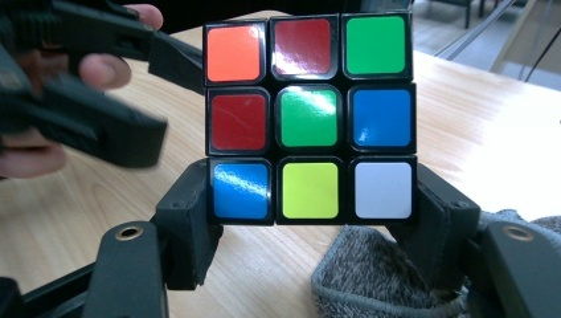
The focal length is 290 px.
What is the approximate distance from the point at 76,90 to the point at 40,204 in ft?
0.536

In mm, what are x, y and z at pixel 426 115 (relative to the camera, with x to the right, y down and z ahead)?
(161, -47, 314)

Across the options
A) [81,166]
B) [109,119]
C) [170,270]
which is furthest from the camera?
[81,166]

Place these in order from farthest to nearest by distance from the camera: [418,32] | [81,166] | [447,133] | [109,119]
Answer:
[418,32]
[447,133]
[81,166]
[109,119]

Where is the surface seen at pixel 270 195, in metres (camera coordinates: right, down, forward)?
(-0.003, 0.010, 0.081)

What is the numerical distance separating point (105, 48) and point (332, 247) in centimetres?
17.6

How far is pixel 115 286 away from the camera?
1.94 inches

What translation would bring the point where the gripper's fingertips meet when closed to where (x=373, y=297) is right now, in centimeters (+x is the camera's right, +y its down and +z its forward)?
(4.4, 7.2, 5.0)

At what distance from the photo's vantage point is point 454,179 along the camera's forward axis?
241 mm

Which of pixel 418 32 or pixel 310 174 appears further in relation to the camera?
pixel 418 32

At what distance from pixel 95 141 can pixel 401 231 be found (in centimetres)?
10.7

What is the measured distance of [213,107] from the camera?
0.273 feet

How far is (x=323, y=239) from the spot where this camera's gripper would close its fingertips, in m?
0.098

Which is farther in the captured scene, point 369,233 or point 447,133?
point 447,133

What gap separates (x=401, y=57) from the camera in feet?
0.253

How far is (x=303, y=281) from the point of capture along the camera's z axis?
6.78 inches

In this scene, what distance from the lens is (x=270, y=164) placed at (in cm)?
8.1

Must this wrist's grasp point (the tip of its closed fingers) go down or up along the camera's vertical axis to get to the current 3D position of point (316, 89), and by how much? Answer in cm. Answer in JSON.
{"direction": "up", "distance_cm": 2.6}

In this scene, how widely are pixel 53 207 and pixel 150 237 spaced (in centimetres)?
19.9

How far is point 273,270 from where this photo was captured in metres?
0.177

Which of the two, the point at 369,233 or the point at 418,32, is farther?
the point at 418,32

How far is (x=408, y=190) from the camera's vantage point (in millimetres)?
79

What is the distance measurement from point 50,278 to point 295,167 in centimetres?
17.9

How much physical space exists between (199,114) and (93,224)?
14.8 centimetres

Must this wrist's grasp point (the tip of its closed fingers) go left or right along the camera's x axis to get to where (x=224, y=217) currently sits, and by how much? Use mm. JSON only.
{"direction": "left", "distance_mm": 25}

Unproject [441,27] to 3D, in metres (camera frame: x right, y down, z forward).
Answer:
(1.444, -1.175, 2.552)

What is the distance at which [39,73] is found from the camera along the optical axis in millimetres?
151
